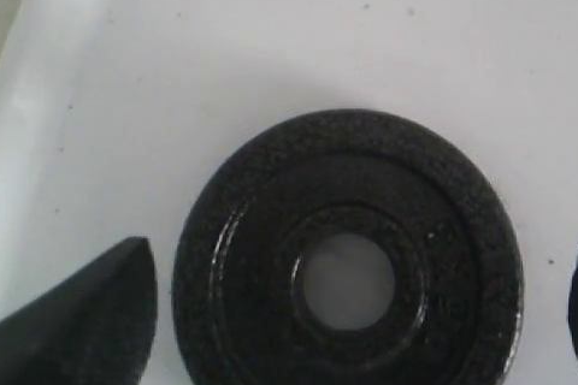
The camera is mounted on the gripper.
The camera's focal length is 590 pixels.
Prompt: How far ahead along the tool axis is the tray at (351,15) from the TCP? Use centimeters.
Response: 7.7 centimeters forward.

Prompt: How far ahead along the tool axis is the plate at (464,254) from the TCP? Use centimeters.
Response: 2.5 centimeters forward.

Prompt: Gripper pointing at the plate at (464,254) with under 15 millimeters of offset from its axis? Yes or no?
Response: No.

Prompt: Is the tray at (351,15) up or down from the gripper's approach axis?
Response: Up.

